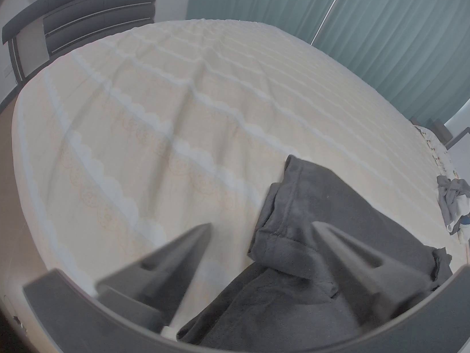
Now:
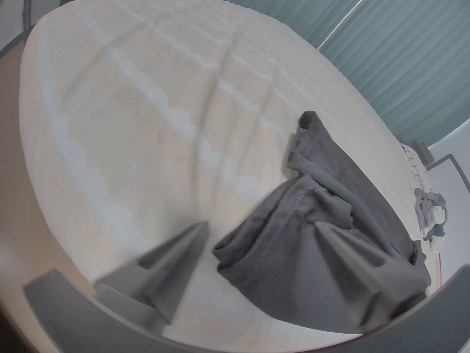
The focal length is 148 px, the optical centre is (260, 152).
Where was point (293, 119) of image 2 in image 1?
[271, 162]
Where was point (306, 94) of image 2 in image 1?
[292, 114]
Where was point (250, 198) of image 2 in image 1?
[214, 282]
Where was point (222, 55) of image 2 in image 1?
[181, 101]
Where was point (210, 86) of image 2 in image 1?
[164, 155]
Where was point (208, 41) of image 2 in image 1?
[168, 85]
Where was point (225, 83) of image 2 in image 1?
[183, 142]
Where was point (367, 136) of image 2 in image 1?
[377, 138]
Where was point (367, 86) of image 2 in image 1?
[370, 71]
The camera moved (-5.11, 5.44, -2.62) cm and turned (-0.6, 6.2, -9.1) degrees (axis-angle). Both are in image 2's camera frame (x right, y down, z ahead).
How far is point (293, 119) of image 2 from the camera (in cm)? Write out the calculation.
In image 1: (271, 162)
Lens distortion: small
With the camera's turn undone = (271, 162) rotated by (0.6, -6.2, 9.1) degrees = (253, 161)
Parallax in y = 161 - 119 = 42 px
Pixels from centre = 161 - 152 = 9 px
Depth = (focal length · move down - pixels from centre · move ahead) / parallax = (148 · 5.44 - 9 · (-2.62)) / 42 = (805.12 - (-23.58)) / 42 = 828.7 / 42 = 19.7 cm
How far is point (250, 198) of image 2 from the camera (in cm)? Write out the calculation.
In image 1: (214, 282)
Lens distortion: too large to triangulate
Estimated depth ≈ 10.9 cm
